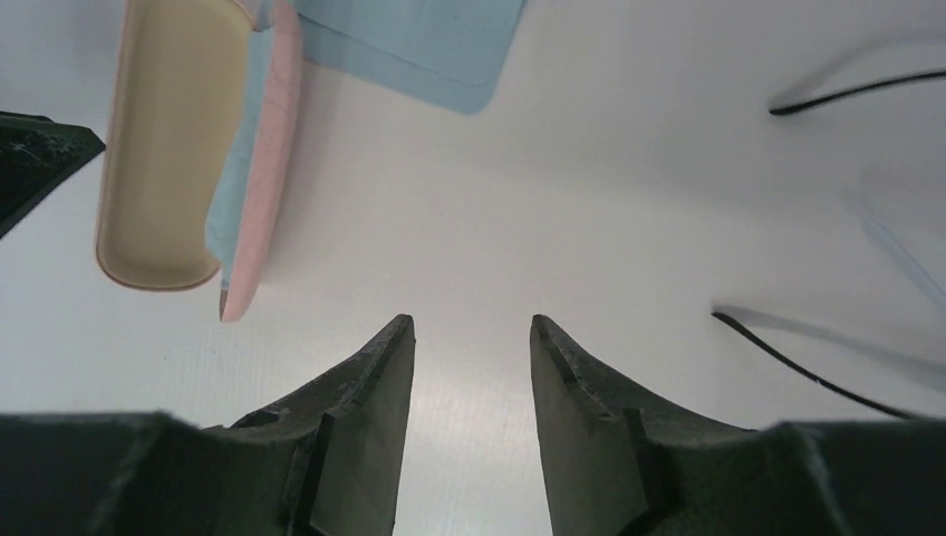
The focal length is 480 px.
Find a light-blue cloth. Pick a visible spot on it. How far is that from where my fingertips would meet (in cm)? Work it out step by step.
Where the fingertips would meet: pixel (471, 323), depth: about 14.9 cm
Light-blue cloth: pixel (224, 214), depth: about 27.3 cm
Ahead = object depth - fingertip depth = 27.3 - 14.9 = 12.4 cm
Right of the fingertips: about -14.3 cm
Down from the fingertips: about -4.8 cm
Total distance = sqrt(ahead^2 + right^2 + down^2) = sqrt(12.4^2 + (-14.3)^2 + (-4.8)^2) = 19.5 cm
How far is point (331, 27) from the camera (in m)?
0.253
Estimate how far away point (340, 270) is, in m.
0.272
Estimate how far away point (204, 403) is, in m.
0.302
